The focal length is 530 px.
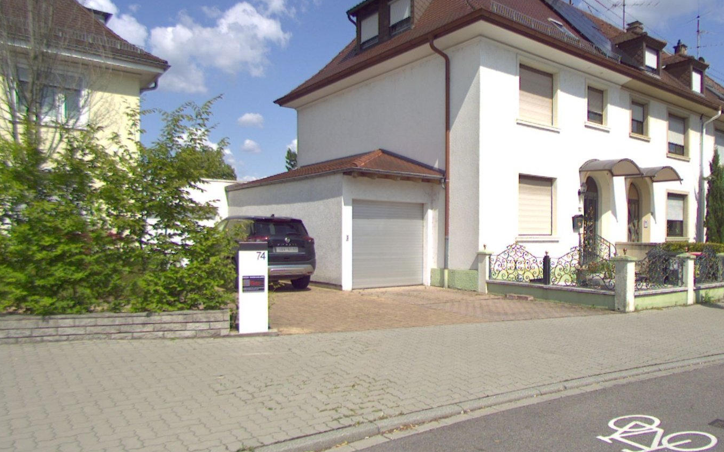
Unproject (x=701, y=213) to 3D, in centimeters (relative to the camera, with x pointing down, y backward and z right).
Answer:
(-48, -1946, 1311)

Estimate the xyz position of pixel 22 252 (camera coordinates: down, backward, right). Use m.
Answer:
(0.30, -6.56, -3.91)

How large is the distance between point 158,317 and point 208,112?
2.58m

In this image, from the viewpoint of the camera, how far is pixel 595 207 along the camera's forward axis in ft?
51.9

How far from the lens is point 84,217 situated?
6614 millimetres

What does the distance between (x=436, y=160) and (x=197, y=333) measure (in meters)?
8.65

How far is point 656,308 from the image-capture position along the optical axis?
9.63 metres

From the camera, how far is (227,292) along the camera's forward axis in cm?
735

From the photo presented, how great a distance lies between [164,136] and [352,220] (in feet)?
19.9

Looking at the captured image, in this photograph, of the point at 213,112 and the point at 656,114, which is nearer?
the point at 213,112

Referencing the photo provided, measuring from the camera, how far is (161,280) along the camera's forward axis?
272 inches

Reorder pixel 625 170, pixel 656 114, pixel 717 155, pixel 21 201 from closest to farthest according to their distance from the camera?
pixel 21 201
pixel 625 170
pixel 656 114
pixel 717 155

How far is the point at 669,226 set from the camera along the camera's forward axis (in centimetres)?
1803

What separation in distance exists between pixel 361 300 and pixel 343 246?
213cm

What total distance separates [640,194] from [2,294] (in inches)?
692

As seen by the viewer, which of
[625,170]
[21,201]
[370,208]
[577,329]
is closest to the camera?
[21,201]

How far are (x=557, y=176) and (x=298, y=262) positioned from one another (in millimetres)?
7578

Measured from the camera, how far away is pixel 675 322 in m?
8.38

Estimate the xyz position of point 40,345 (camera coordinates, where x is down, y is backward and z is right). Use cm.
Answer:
(130, -635, -360)

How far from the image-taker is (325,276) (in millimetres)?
13207

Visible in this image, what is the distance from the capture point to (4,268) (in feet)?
21.8

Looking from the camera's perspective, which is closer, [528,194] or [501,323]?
[501,323]

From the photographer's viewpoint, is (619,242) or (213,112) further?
(619,242)
